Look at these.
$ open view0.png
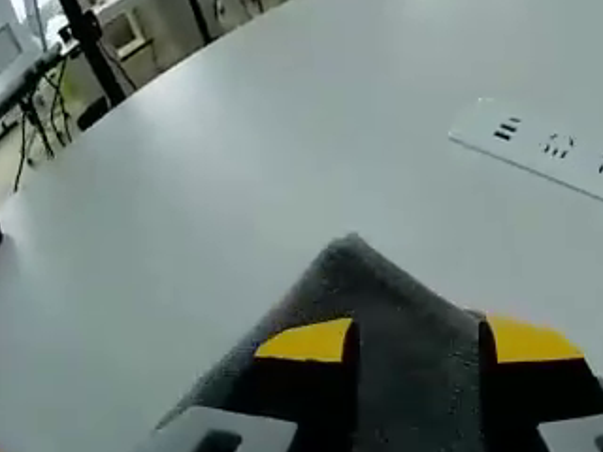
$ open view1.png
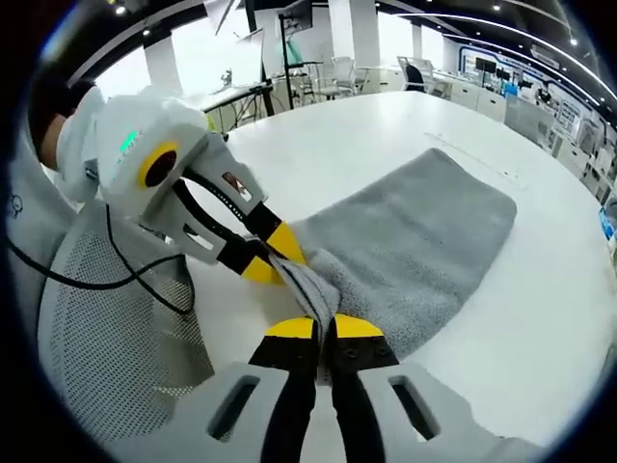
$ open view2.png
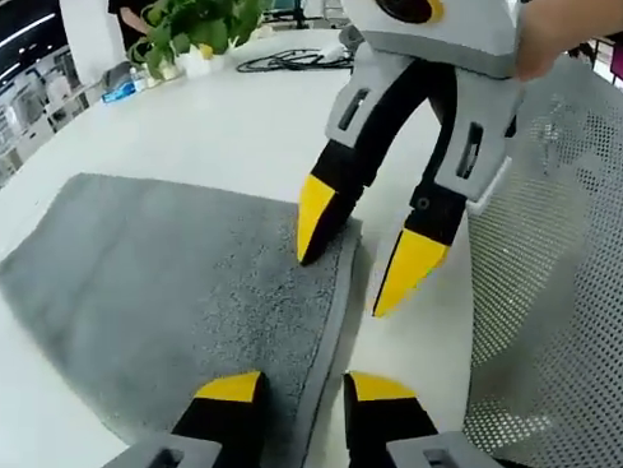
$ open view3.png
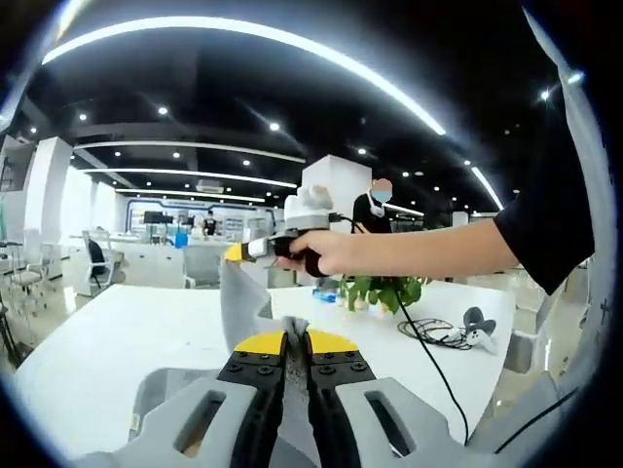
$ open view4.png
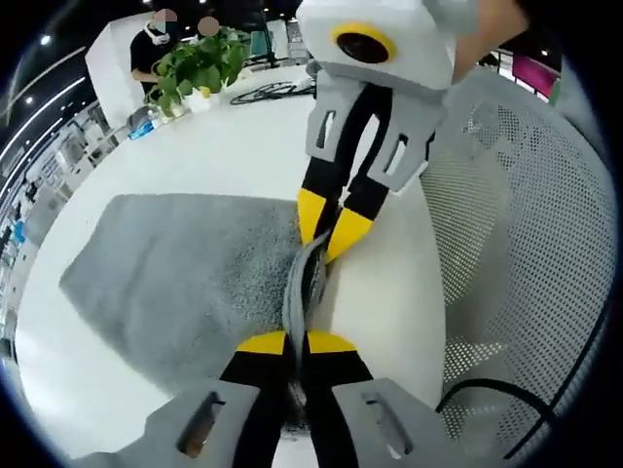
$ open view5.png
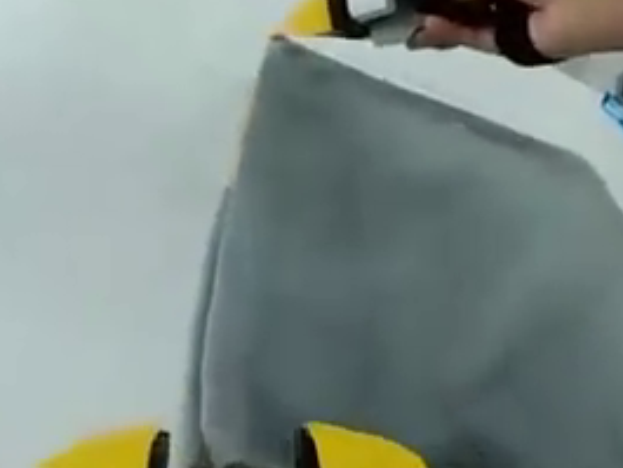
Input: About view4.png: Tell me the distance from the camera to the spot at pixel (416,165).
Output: 102 millimetres.
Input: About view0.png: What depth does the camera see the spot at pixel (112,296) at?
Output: 291 millimetres.
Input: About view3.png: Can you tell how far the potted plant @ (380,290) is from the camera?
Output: 727 millimetres.
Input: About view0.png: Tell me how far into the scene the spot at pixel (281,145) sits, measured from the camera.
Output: 334 millimetres.
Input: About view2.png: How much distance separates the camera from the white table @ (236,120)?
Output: 330 millimetres.
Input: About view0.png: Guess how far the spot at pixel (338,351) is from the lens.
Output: 95 millimetres.
